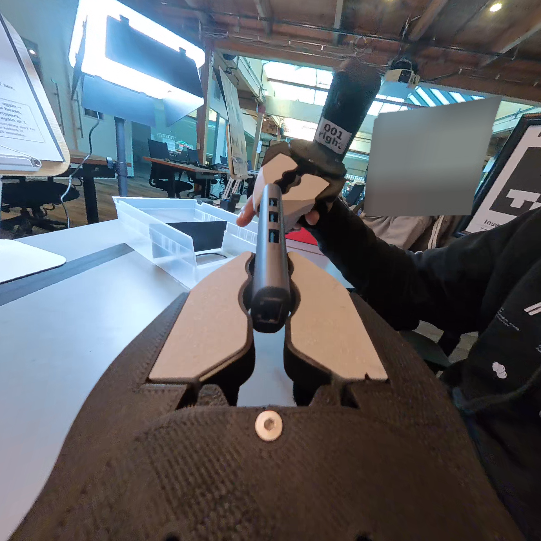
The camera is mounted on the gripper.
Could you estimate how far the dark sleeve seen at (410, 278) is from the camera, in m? roughly 0.417 meters
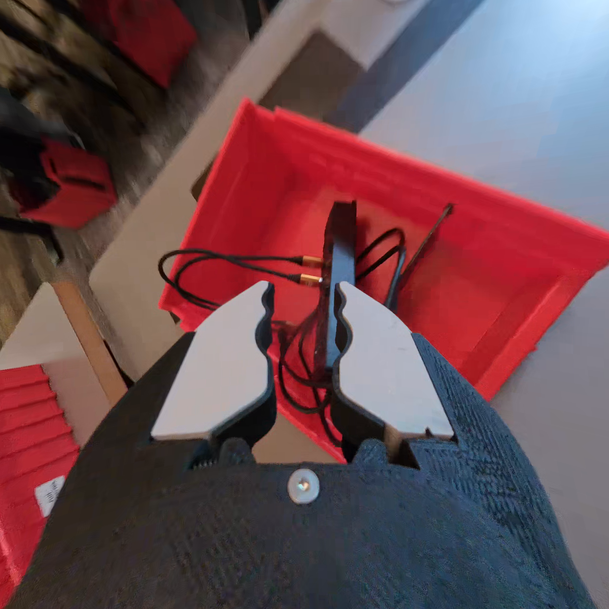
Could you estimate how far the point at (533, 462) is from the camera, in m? roughly 0.240 meters
